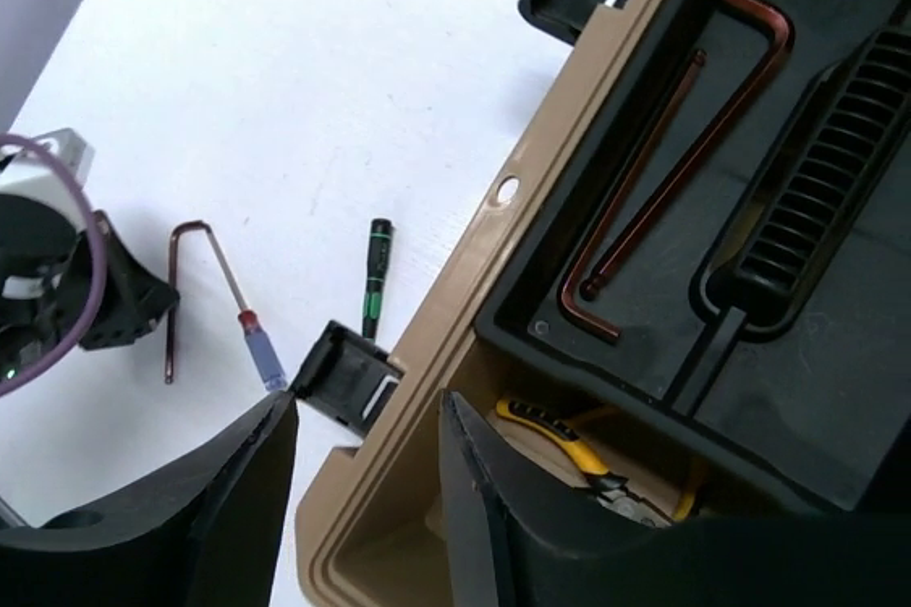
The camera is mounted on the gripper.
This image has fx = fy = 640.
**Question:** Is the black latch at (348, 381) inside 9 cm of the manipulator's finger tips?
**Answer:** Nope.

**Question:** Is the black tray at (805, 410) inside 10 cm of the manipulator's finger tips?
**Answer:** Nope.

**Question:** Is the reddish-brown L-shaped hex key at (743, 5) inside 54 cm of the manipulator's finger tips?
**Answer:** Yep.

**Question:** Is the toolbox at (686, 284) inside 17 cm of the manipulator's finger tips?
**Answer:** Nope.

